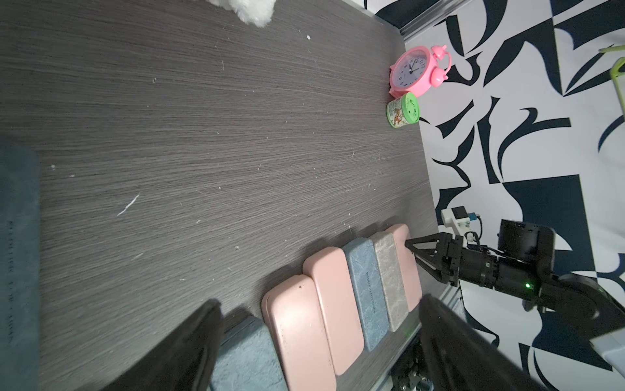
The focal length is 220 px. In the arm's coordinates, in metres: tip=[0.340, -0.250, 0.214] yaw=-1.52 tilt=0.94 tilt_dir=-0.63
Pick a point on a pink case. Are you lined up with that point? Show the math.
Pink case: at (324, 267)
Where the gripper would land if lowered straight down: (202, 268)
Error right in the picture ≈ 0.155 m
Error up in the picture ≈ -0.010 m
Picture right, in the arm's axes = (cos(yaw), sin(yaw)) = (cos(-1.52), sin(-1.52)) = (0.051, -0.999)
Picture up, in the arm's axes = (-sin(yaw), cos(yaw)) = (0.999, 0.051)
Move = error right · picture right + error up · picture up = 0.155 · (0.051, -0.999) + (-0.010) · (0.999, 0.051) = (-0.002, -0.155) m
New position = tip + move = (0.340, -0.250) + (-0.002, -0.155) = (0.338, -0.405) m
Distance to move = √((-0.002)² + (-0.155)²) = 0.155 m
Lined up (within 0.02 m)? 0.155 ≥ 0.02, so no
